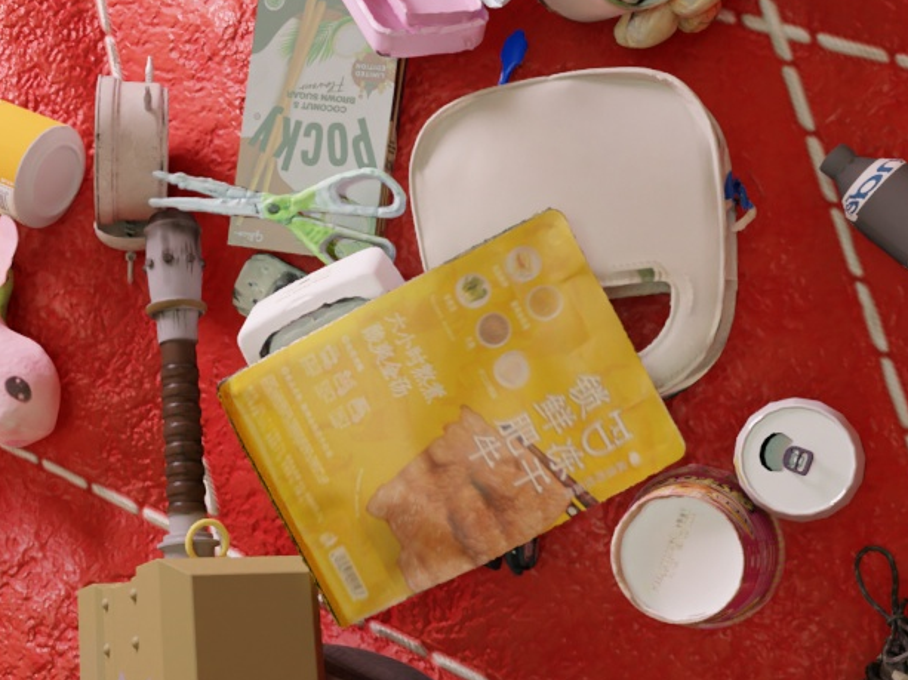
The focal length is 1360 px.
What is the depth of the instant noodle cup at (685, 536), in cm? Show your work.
Opposite edges: (610, 545), (783, 545)
Actual span ≈ 9.9 cm
Apparent span = 783 − 610 = 173 px
Depth = focal length × actual span ÷ apparent span = 1360 × 9.9 ÷ 173 = 77.8 cm
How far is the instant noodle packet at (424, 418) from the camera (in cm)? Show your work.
Opposite edges: (278, 512), (624, 329)
Actual span ≈ 22.8 cm
Apparent span = √((624 − 278)² + (512 − 329)²) = 391 px
Depth = focal length × actual span ÷ apparent span = 1360 × 22.8 ÷ 391 = 79.3 cm
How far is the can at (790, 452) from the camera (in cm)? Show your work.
Opposite edges: (733, 459), (865, 459)
Actual span ≈ 7.3 cm
Apparent span = 865 − 733 = 132 px
Depth = focal length × actual span ÷ apparent span = 1360 × 7.3 ÷ 132 = 75.2 cm
